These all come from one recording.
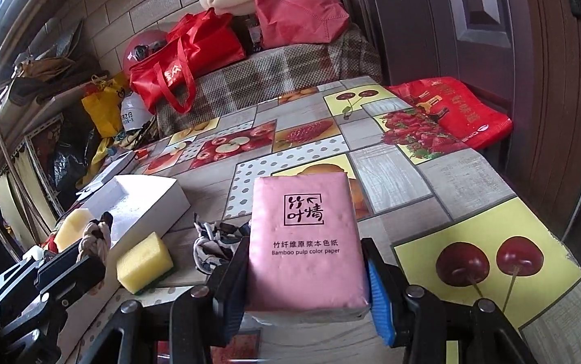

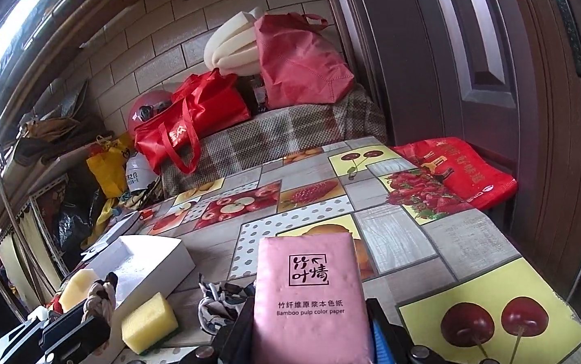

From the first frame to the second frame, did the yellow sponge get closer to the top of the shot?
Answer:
no
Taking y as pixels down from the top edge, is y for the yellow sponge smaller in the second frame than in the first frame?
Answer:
no
